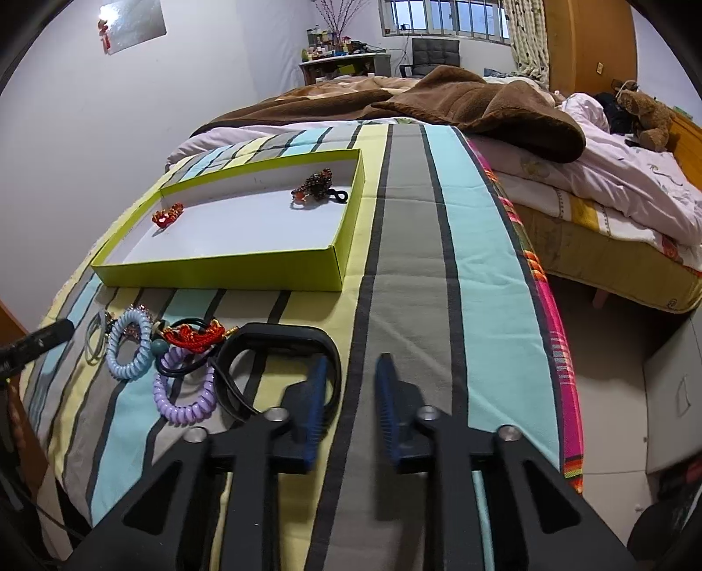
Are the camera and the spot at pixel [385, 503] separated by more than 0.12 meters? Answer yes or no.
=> No
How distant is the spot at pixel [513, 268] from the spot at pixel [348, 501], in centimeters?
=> A string stretched from the spot at pixel [348, 501] to the spot at pixel [513, 268] would measure 15.9 centimeters.
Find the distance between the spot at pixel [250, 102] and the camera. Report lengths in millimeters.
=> The spot at pixel [250, 102] lies at roughly 1502 millimeters from the camera.
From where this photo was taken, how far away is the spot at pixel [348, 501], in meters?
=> The spot at pixel [348, 501] sits 0.087 meters from the camera.
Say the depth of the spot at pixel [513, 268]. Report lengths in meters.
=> Looking through the camera, the spot at pixel [513, 268] is about 0.150 meters away.
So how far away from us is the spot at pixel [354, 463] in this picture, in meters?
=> From the viewpoint of this photo, the spot at pixel [354, 463] is 0.098 meters away.
